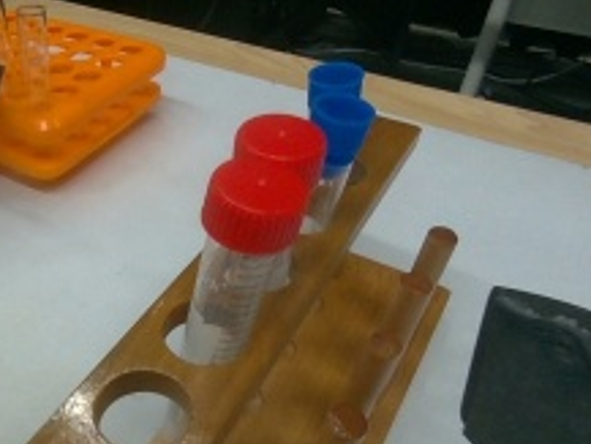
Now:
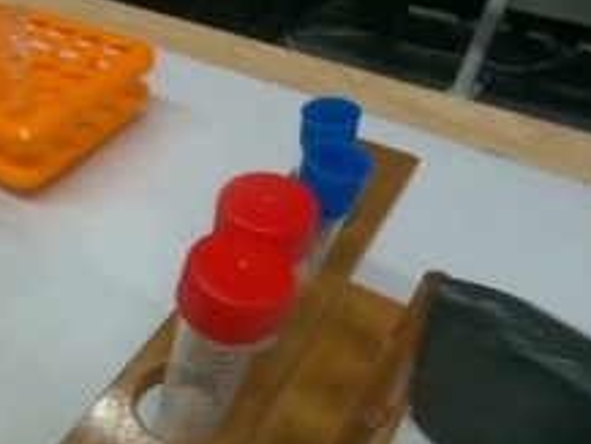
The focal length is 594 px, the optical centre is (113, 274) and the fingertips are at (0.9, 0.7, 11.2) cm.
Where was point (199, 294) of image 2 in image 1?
[222, 208]
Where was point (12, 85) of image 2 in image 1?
[31, 85]
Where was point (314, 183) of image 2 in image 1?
[323, 125]
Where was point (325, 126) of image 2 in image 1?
[331, 86]
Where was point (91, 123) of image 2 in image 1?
[105, 120]
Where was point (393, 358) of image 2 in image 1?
[402, 304]
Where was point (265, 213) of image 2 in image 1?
[279, 145]
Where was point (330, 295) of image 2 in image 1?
[339, 243]
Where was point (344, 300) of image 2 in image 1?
[353, 269]
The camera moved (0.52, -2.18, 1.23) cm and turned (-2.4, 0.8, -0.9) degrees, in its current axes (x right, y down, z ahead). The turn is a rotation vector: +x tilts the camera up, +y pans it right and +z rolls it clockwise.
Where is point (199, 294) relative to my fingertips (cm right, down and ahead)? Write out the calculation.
In image 1: (222, 208)
Lens distortion: small
Without the rotation = (222, 208) rotated by (2.4, -0.8, 0.9) degrees = (215, 185)
Disparity in y = 185 - 294 = -109 px
Pixels from centre = 185 - 274 = -89 px
Depth = (focal length · move down - pixels from centre · move ahead) / disparity = (594 · (-2.18) - (-89) · 1.23) / (-109) = (-1294.92 - (-109.47)) / (-109) = -1185.45 / (-109) = 10.9 cm
Right of the camera = (x - centre x) · depth / focal length = (199 - 113) · 10.9 / 594 = 1.6 cm
Down from the camera = (y - centre y) · depth / focal length = (294 - 274) · 10.9 / 594 = 0.4 cm
Offset = (right, down, depth) - fingertips = (1.6, 0.4, 10.9) - (0.9, 0.7, 11.2) = (0.7, -0.3, -0.3) cm
Between the fingers? yes
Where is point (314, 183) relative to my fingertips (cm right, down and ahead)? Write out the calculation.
In image 1: (323, 125)
Lens distortion: small
Without the rotation = (323, 125) rotated by (2.4, -0.8, 0.9) degrees = (319, 102)
Disparity in y = 102 - 183 = -81 px
Pixels from centre = 102 - 274 = -172 px
Depth = (focal length · move down - pixels from centre · move ahead) / disparity = (594 · (-2.18) - (-172) · 1.23) / (-81) = (-1294.92 - (-211.56)) / (-81) = -1083.36 / (-81) = 13.4 cm
Right of the camera = (x - centre x) · depth / focal length = (314 - 113) · 13.4 / 594 = 4.5 cm
Down from the camera = (y - centre y) · depth / focal length = (183 - 274) · 13.4 / 594 = -2.1 cm
Offset = (right, down, depth) - fingertips = (4.5, -2.1, 13.4) - (0.9, 0.7, 11.2) = (3.6, -2.8, 2.2) cm
Between the fingers? no
